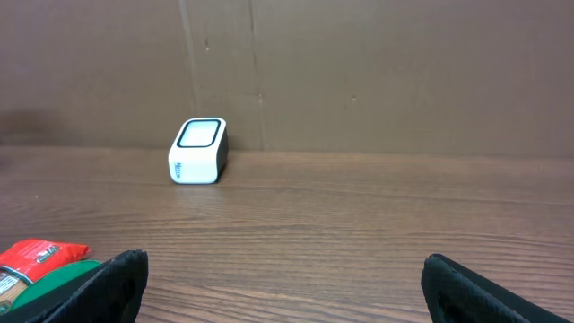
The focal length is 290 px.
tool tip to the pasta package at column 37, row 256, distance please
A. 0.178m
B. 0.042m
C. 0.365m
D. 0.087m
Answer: C.
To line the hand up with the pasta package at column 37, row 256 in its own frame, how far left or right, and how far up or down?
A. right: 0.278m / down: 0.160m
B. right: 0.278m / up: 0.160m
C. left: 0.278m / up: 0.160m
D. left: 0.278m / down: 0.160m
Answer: D.
